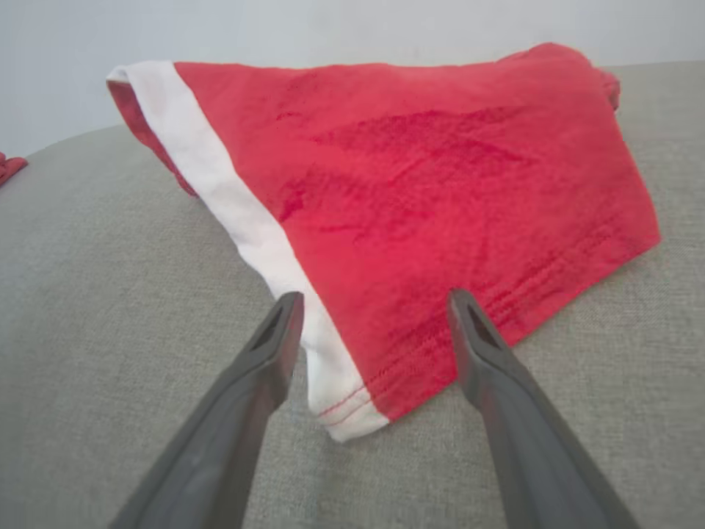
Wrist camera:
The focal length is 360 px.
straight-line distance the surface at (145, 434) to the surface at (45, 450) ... 0.053 metres
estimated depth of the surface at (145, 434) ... 0.155 metres
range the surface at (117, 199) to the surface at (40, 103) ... 0.740 metres
